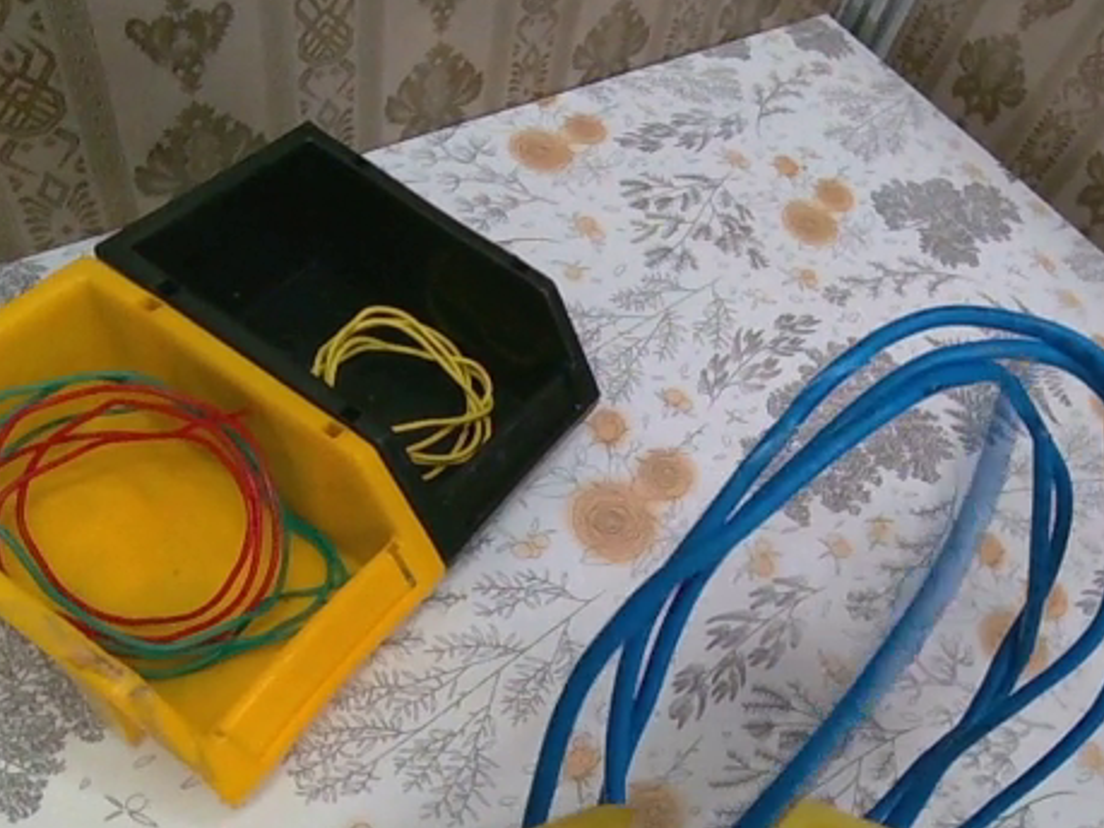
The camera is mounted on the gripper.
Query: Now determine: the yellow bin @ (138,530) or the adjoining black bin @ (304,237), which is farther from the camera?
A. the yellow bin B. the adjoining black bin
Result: B.
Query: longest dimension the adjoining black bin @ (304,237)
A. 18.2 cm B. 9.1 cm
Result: A.
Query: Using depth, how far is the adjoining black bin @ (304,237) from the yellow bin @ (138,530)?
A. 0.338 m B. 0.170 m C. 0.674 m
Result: B.
